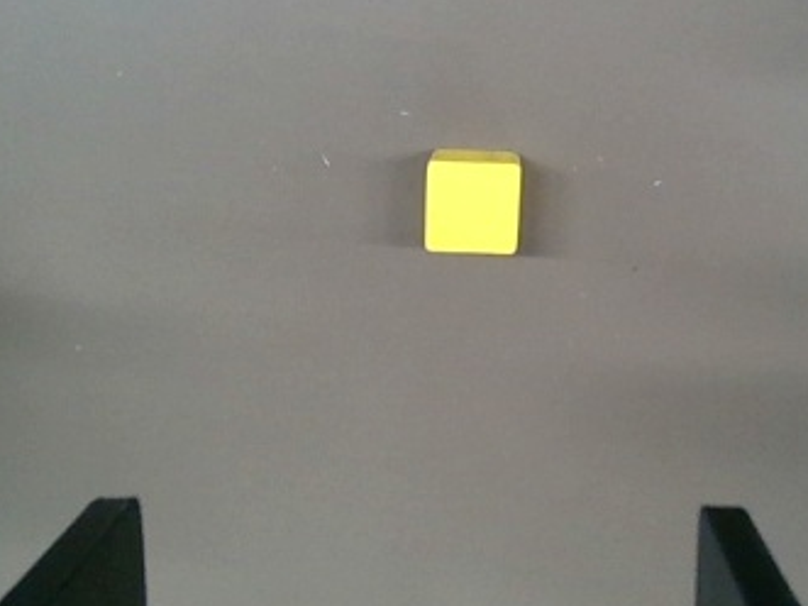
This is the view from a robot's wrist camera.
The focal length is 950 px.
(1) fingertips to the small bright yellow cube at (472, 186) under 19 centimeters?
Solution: no
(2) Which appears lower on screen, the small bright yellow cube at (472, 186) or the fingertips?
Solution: the fingertips
